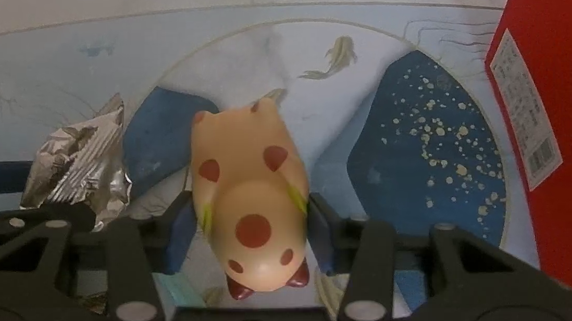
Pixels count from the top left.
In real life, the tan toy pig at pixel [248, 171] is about 7 centimeters long.
